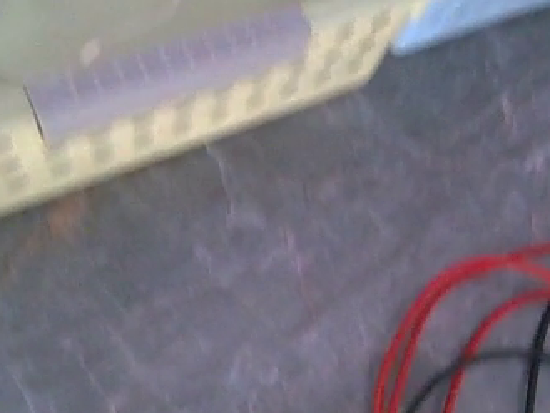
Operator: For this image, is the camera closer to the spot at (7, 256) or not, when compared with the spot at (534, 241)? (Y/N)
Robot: Y.
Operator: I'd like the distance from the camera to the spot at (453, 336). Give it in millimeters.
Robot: 255 millimetres.
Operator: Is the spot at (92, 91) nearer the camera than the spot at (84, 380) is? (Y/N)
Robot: Y.
